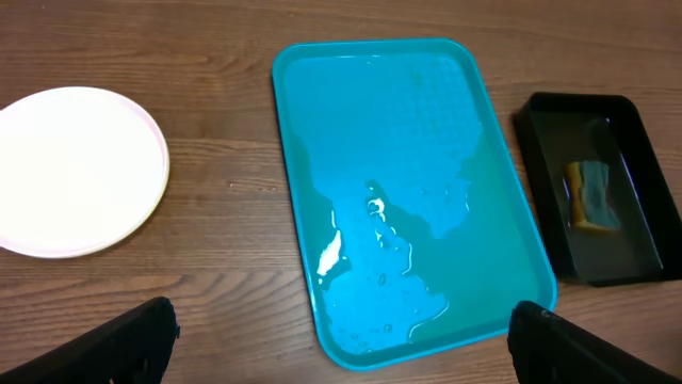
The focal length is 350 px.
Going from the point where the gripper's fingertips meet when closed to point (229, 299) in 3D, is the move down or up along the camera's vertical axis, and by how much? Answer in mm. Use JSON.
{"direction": "down", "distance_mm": 78}

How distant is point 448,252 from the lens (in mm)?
426

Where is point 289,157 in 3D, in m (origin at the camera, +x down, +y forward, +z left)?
(-0.043, 0.416, 0.063)

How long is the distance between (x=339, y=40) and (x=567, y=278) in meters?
0.442

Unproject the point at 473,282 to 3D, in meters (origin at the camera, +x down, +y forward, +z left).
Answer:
(0.108, 0.419, -0.160)

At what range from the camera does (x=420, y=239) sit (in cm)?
42.4

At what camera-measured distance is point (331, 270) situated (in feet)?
1.285

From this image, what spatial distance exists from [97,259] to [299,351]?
9.05 inches

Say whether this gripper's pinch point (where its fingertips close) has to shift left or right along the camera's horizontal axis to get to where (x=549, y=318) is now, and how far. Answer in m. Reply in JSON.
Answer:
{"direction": "right", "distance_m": 0.049}

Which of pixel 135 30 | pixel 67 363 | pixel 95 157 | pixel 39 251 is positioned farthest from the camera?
pixel 135 30

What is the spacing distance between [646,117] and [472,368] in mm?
516

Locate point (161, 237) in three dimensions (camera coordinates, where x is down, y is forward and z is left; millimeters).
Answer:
(47, 372, 195)

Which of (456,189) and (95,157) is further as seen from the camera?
(456,189)

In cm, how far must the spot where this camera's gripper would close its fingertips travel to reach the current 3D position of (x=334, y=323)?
29.9

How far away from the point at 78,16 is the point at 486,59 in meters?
0.576

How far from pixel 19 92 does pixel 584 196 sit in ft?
2.340

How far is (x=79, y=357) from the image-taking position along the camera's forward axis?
62 mm

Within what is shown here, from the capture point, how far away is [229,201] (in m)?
0.398

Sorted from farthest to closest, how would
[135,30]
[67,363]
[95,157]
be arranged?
[135,30] → [95,157] → [67,363]

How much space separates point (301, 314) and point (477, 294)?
0.697 ft

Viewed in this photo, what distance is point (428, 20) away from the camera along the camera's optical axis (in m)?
0.548

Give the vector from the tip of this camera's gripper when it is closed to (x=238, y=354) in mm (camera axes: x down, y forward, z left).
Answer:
(131, 256, 105)

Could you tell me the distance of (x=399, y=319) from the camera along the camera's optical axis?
0.389 metres

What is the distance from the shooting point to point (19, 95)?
1.285ft

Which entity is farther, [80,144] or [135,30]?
[135,30]

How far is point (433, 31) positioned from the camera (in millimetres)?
542

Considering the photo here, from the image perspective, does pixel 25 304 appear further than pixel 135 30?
No
